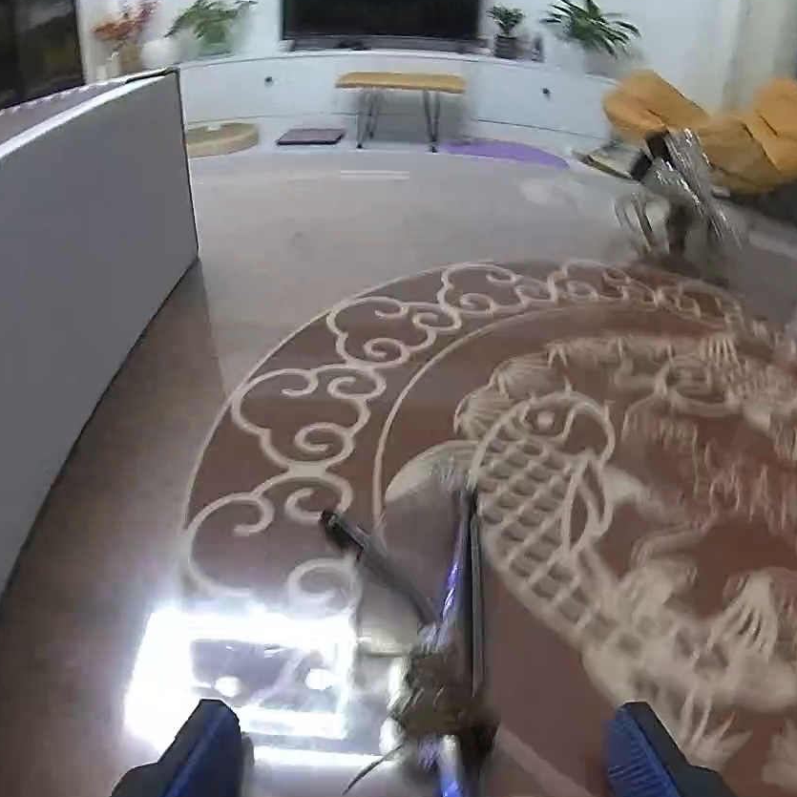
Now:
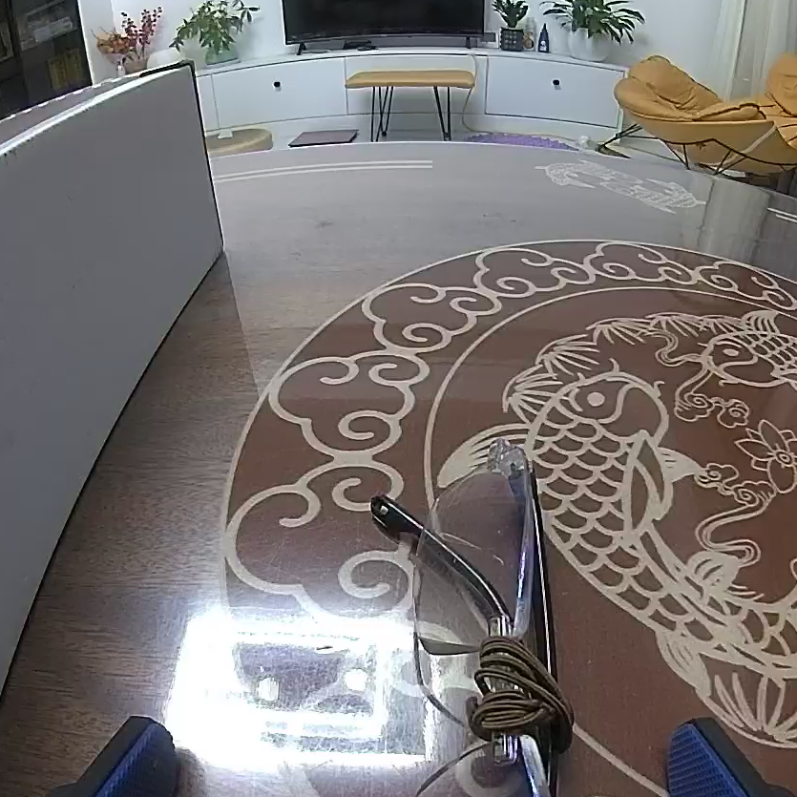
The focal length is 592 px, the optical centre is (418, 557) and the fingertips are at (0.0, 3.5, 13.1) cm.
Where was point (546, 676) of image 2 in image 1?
[474, 683]
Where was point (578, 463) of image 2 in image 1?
[523, 480]
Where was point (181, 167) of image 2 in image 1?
[162, 176]
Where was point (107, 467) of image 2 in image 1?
[73, 472]
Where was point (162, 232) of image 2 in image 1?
[138, 242]
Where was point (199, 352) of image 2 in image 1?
[168, 360]
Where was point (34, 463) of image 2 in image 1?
[5, 467]
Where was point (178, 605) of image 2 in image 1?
[137, 606]
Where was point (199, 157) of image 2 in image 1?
[180, 165]
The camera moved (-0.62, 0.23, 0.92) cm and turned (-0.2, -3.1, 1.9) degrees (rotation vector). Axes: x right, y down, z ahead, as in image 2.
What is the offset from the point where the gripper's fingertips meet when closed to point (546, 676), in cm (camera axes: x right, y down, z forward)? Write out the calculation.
In image 1: (474, 683)
Lens distortion: too large to triangulate
Depth ≈ 11.0 cm
Right of the camera ≈ 2.5 cm
Down from the camera ≈ 2.3 cm
Offset = (right, down, depth) - fingertips = (2.5, 2.3, 11.0) - (0.0, 3.5, 13.1) = (2.5, -1.2, -2.1) cm
Would closing now pinch that exact spot? maybe
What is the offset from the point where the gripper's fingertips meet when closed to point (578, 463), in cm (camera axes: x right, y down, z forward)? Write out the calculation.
In image 1: (523, 480)
Lens distortion: too large to triangulate
Depth ≈ 16.7 cm
Right of the camera ≈ 4.7 cm
Down from the camera ≈ -2.8 cm
Offset = (right, down, depth) - fingertips = (4.7, -2.8, 16.7) - (0.0, 3.5, 13.1) = (4.7, -6.3, 3.6) cm
Would closing now pinch that exact spot? no
